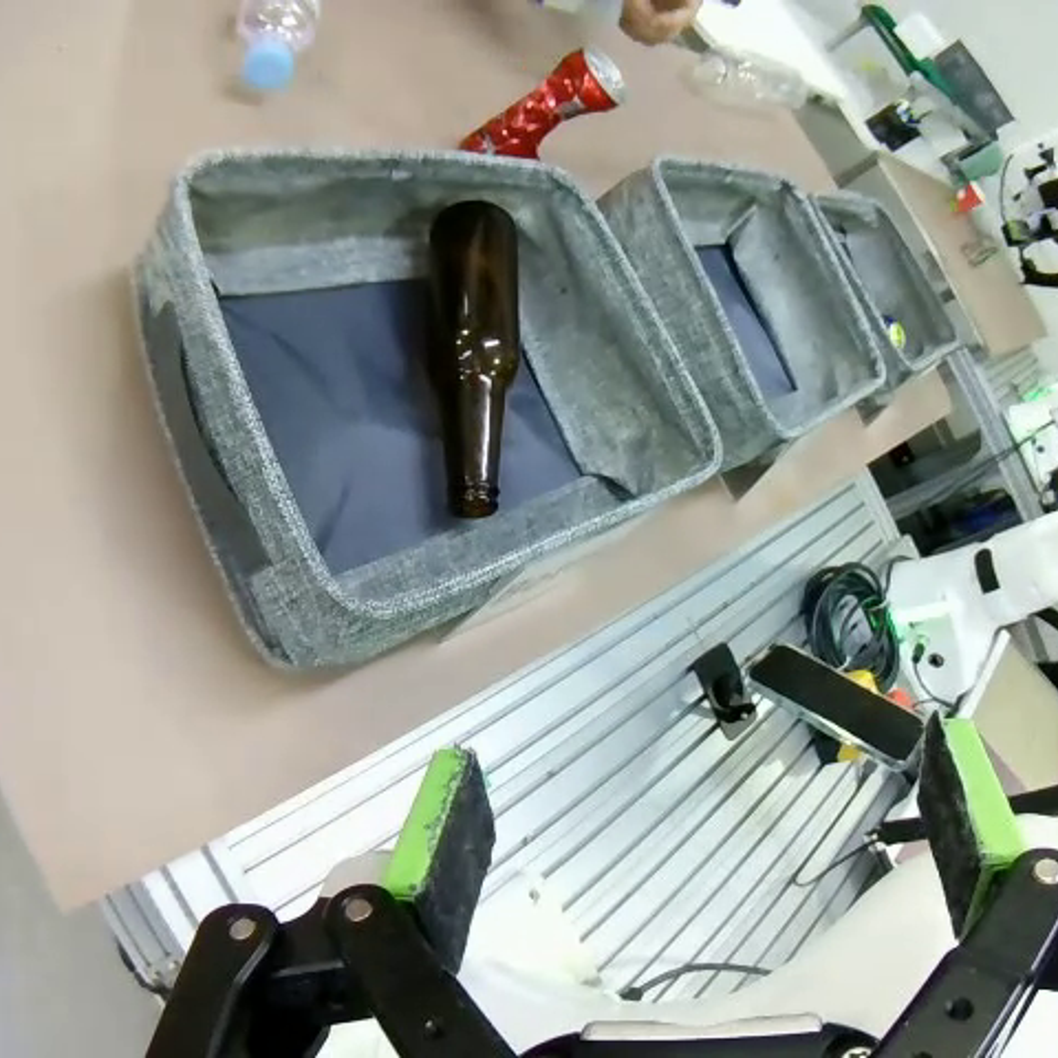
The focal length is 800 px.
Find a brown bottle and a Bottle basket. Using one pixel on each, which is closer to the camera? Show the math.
Brown bottle: at (470, 355), depth ≈ 41.4 cm
Bottle basket: at (234, 422), depth ≈ 28.7 cm
Depths: 28.7 < 41.4
Closer to the camera: Bottle basket
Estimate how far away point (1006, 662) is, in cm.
105.7
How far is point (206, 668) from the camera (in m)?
0.324
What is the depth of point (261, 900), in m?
0.408
